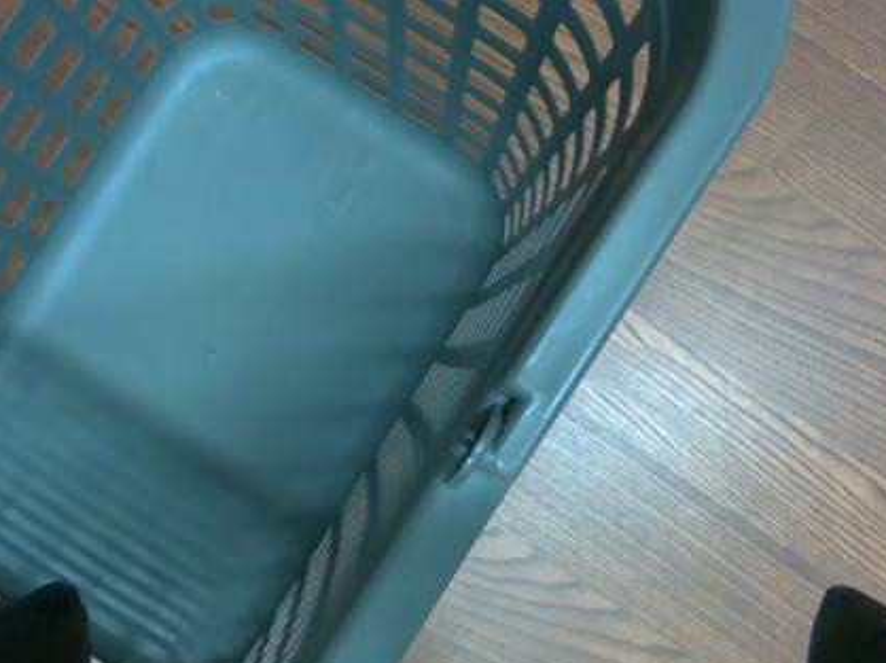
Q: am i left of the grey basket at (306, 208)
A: no
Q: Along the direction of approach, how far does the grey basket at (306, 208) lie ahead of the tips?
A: The approach-axis offset between the TCP and the grey basket at (306, 208) is 35.0 cm.
